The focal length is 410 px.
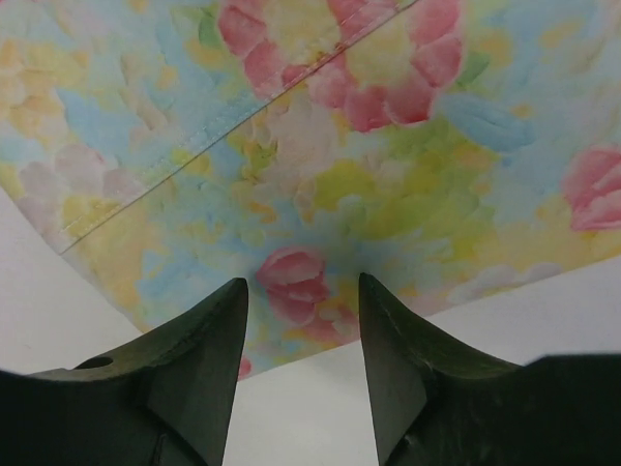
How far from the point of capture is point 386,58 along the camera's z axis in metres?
0.120

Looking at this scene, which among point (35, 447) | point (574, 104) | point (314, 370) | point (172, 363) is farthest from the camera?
point (314, 370)

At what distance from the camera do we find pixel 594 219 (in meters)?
0.137

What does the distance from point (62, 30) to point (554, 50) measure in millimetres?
150

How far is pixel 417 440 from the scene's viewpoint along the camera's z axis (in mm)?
65

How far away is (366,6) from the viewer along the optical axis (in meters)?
0.115

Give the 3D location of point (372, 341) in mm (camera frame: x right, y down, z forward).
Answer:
(17, 30, 112)

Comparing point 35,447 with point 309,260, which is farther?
point 309,260

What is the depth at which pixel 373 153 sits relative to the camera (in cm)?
13.5

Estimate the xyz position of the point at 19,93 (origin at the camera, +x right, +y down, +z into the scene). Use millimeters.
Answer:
(-101, -48, 142)

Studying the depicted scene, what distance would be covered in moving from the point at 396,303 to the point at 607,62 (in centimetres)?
9.1

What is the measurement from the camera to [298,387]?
0.682 feet

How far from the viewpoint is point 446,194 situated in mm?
137

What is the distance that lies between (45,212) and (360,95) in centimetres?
13.4

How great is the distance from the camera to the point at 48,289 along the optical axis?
0.669ft

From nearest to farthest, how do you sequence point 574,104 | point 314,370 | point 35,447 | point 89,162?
1. point 35,447
2. point 574,104
3. point 89,162
4. point 314,370

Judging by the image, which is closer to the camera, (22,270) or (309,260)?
(309,260)

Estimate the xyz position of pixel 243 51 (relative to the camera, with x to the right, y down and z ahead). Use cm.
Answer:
(-2.0, -5.6, 12.5)

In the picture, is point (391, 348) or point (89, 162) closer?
point (391, 348)

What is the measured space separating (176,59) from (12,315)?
17.7 cm

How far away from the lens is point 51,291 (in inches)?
8.05

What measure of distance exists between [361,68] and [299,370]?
142 mm

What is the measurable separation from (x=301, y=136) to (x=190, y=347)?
7.8cm
